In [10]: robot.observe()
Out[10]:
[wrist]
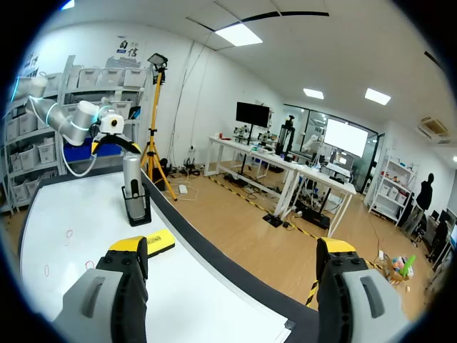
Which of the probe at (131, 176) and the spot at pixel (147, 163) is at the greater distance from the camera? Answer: the spot at pixel (147, 163)
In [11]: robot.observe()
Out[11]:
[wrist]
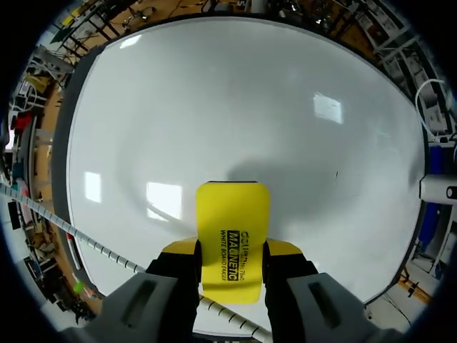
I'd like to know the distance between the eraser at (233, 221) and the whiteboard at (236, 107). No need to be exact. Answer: 0.1m
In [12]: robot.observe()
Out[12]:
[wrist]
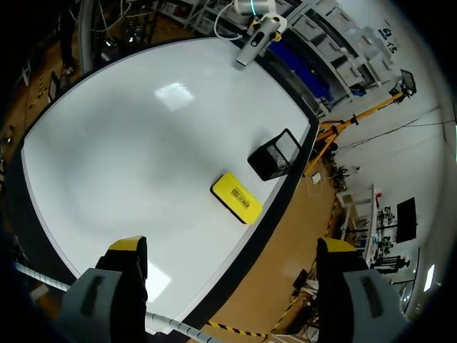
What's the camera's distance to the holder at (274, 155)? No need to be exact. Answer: 0.3m
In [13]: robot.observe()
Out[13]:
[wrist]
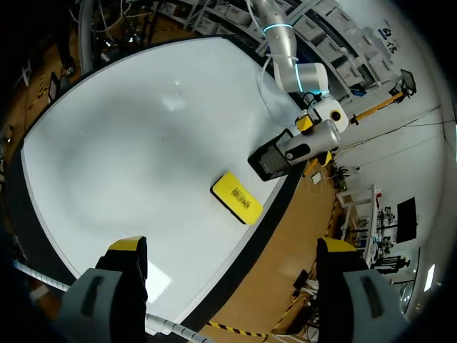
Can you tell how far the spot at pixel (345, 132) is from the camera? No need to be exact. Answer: 1.8m
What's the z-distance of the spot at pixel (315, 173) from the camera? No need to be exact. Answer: 1.9m
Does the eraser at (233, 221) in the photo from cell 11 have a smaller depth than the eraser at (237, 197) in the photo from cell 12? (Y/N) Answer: Y
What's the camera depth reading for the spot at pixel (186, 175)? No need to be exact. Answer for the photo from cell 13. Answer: 0.3m
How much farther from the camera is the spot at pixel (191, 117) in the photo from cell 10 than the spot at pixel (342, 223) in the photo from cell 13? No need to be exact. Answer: 0.7m
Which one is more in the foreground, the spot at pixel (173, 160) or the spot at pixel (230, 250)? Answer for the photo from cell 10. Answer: the spot at pixel (230, 250)
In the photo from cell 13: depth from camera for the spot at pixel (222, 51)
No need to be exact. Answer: 0.5m
